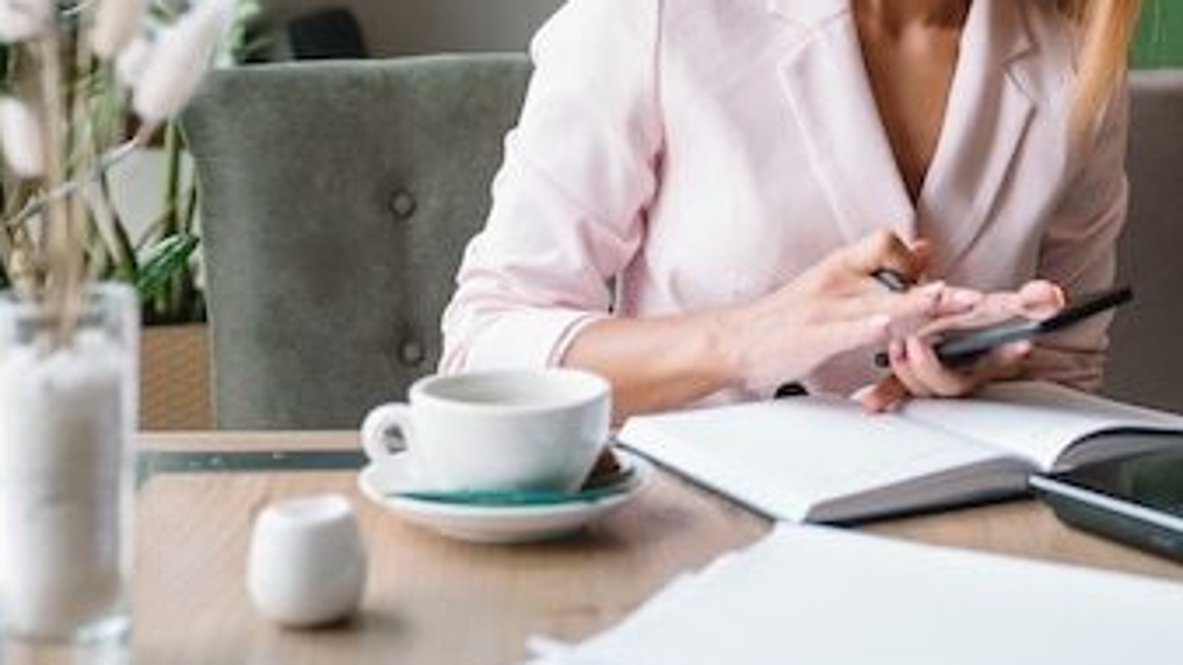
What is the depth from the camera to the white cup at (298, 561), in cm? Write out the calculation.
Opposite edges: (306, 496), (306, 628)
True size across the view ≈ 5.5 cm
Size in the image = 628 - 496 = 132 px
Focal length ≈ 2280 px
Distance = focal length × true size / size in the image = 2280 × 5.5 / 132 = 95.0 cm
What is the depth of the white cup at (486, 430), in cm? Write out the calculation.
Opposite edges: (361, 430), (610, 430)
True size across the view ≈ 11.8 cm
Size in the image = 610 - 361 = 249 px
Distance = focal length × true size / size in the image = 2280 × 11.8 / 249 = 108.0 cm
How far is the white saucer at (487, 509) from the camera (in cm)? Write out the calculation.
Opposite edges: (360, 491), (648, 476)
True size across the view ≈ 13.5 cm
Size in the image = √((648 - 360)² + (491 - 476)²) = 288 px
Distance = focal length × true size / size in the image = 2280 × 13.5 / 288 = 106.9 cm
